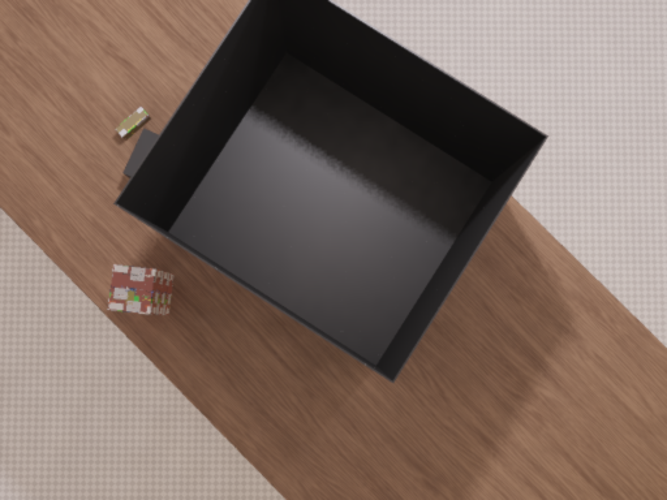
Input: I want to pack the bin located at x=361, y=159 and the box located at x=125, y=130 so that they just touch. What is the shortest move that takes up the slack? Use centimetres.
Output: 11
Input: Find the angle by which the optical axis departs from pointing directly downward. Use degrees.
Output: 4
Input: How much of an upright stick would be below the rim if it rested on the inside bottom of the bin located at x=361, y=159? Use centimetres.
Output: 34
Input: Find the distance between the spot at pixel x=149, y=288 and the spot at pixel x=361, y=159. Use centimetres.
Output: 38
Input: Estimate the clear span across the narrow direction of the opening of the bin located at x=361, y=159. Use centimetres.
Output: 33
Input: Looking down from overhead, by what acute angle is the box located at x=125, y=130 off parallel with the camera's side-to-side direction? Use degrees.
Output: 42
